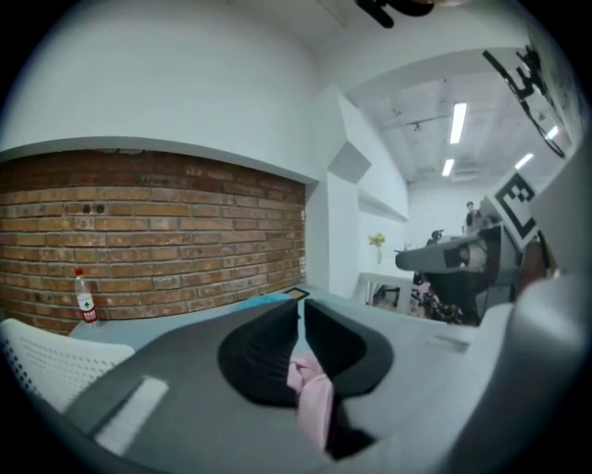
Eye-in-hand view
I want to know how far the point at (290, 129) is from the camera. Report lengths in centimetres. 69.8
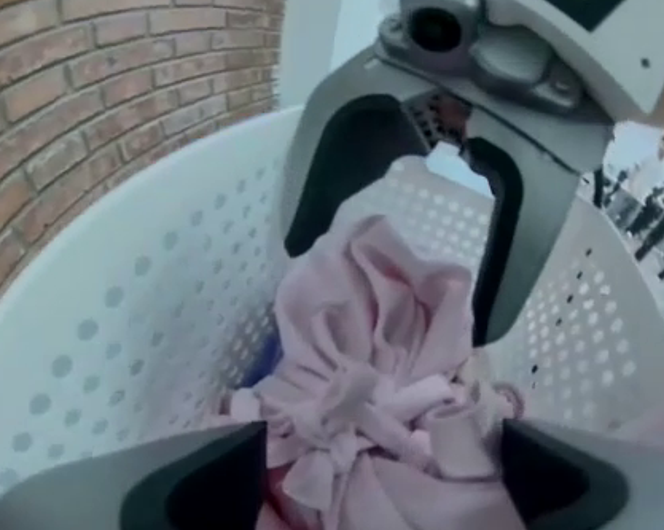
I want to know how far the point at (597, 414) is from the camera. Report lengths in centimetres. 7.7
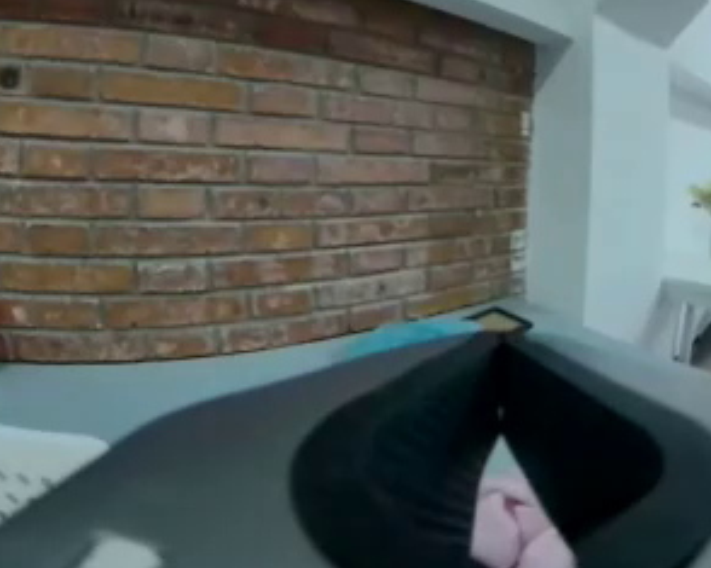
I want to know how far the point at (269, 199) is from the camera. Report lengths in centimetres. 65.4
